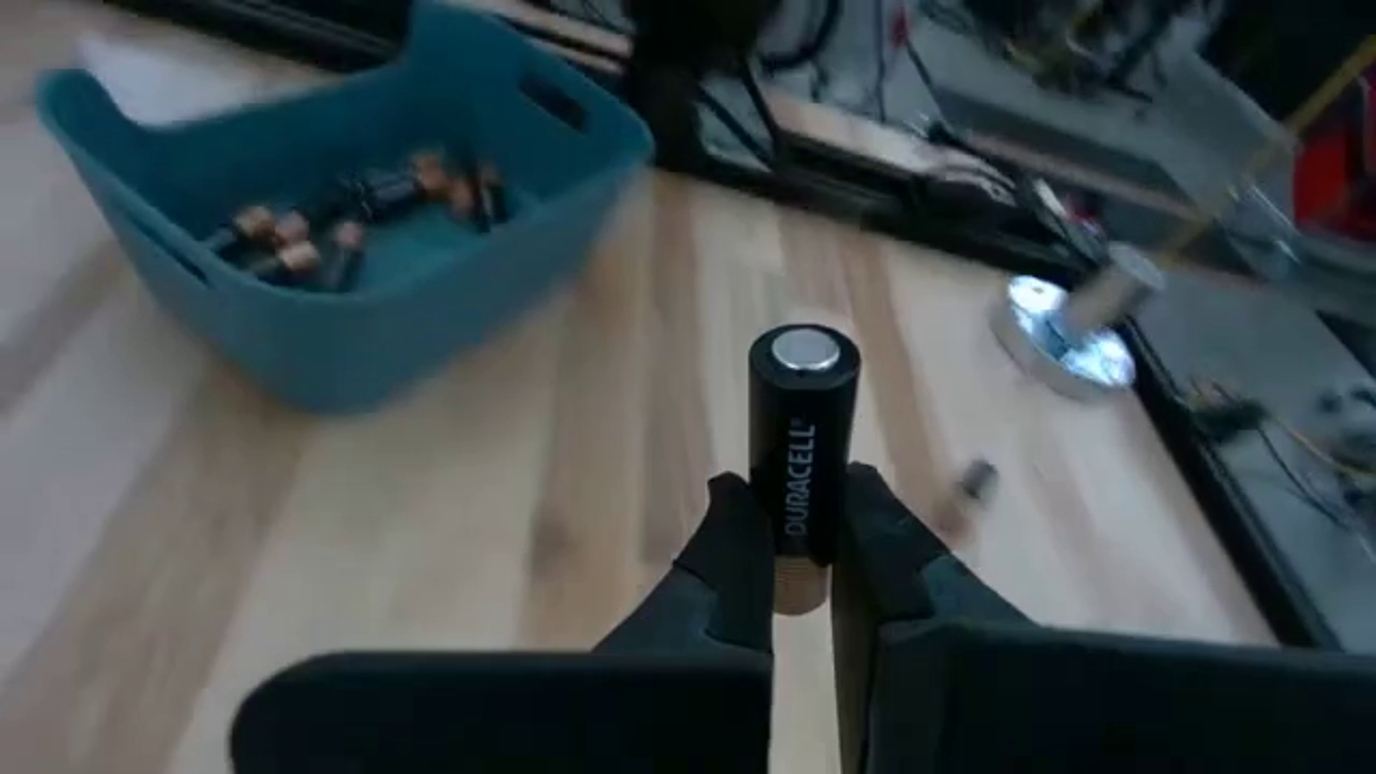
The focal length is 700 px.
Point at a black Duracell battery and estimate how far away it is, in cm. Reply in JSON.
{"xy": [805, 357], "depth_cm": 8.5}
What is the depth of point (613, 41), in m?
0.540
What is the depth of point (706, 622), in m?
0.063
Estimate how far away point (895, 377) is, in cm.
41.3
